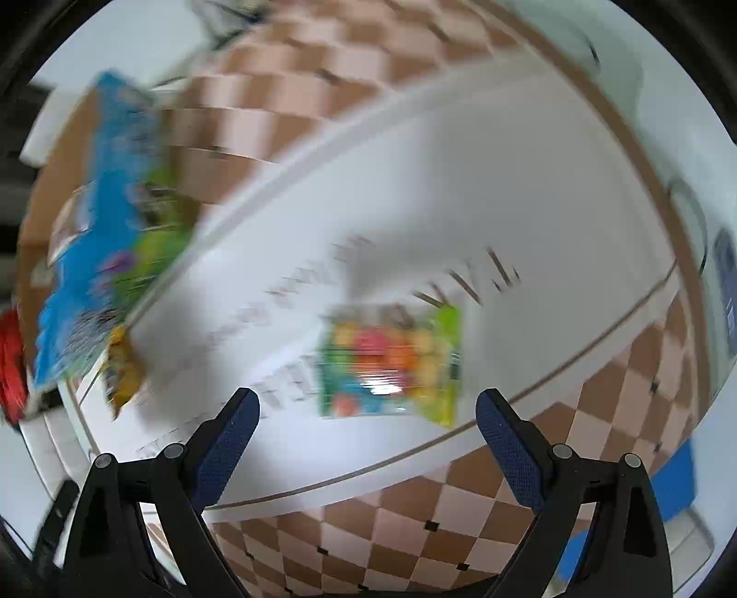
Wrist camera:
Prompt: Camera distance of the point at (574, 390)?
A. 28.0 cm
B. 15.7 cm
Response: B

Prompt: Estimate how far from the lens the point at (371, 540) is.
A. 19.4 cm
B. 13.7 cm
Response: A

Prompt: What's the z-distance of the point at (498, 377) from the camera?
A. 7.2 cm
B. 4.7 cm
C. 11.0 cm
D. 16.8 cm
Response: D

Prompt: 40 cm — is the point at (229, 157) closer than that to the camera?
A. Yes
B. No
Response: A

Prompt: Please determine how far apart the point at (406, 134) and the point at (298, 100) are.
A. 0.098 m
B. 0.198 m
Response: A

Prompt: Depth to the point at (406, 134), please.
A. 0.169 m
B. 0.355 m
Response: A

